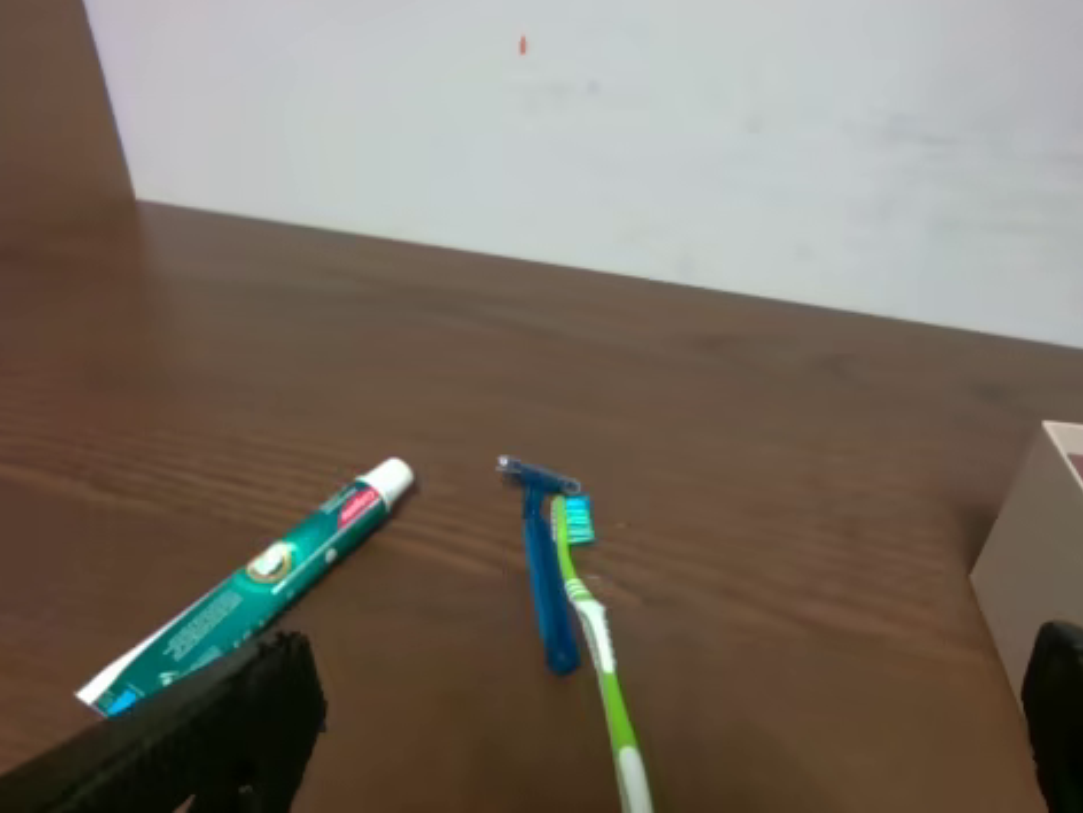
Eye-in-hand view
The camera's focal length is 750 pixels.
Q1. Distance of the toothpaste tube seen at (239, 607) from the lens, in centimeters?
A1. roughly 28.2 centimeters

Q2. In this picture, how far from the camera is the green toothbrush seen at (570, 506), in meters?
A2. roughly 0.359 meters

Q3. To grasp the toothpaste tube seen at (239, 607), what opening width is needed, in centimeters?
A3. roughly 2.4 centimeters

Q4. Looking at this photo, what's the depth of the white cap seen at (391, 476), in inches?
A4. roughly 13.6 inches

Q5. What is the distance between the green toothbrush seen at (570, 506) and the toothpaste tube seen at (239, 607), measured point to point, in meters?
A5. roughly 0.143 meters

